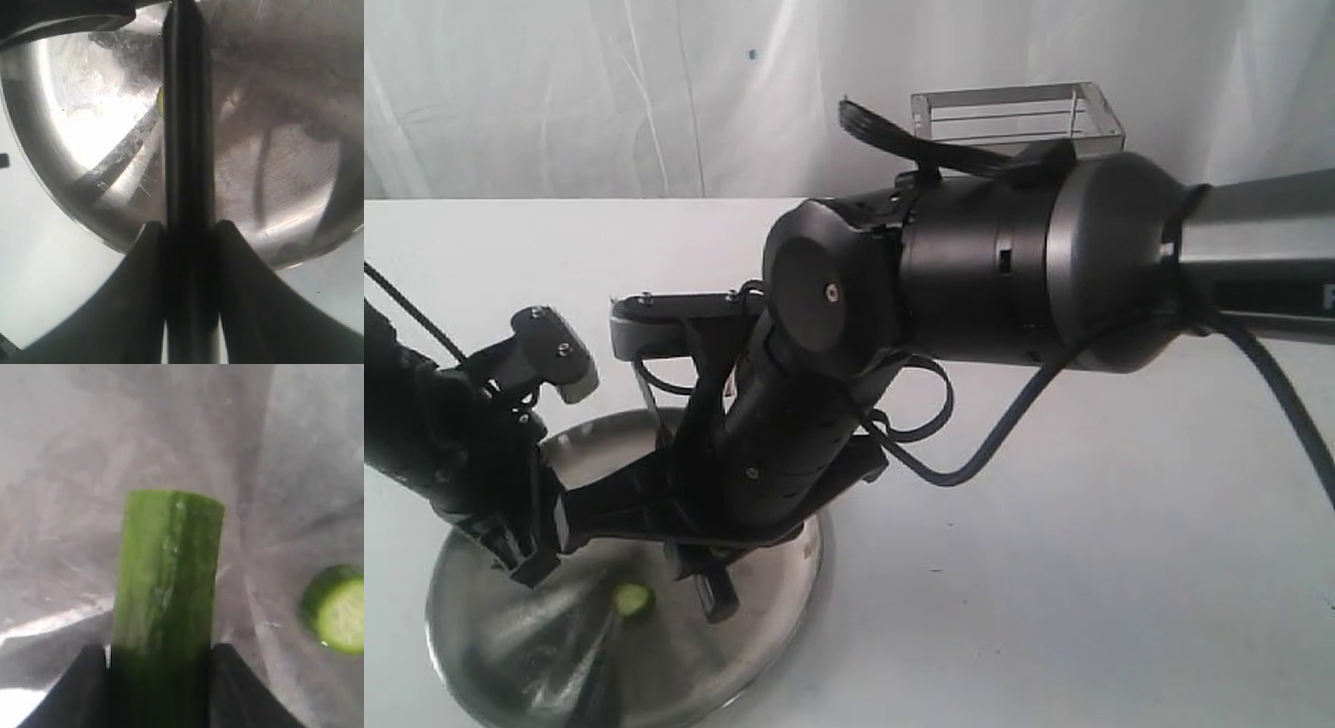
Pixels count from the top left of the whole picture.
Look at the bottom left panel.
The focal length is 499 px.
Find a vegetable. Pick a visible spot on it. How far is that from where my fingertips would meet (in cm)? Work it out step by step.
Where the fingertips would meet: at (157, 681), depth: about 12.0 cm
Vegetable: at (165, 612), depth: about 10.7 cm
Forward = object depth - fingertip depth = 10.7 - 12.0 = -1.3 cm
Right of the fingertips: about 0.1 cm
Down from the fingertips: about -1.8 cm
Distance = sqrt(forward^2 + right^2 + down^2) = sqrt((-1.3)^2 + 0.1^2 + (-1.8)^2) = 2.2 cm
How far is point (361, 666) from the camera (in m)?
0.15
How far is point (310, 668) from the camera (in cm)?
15.6
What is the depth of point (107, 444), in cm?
15.9
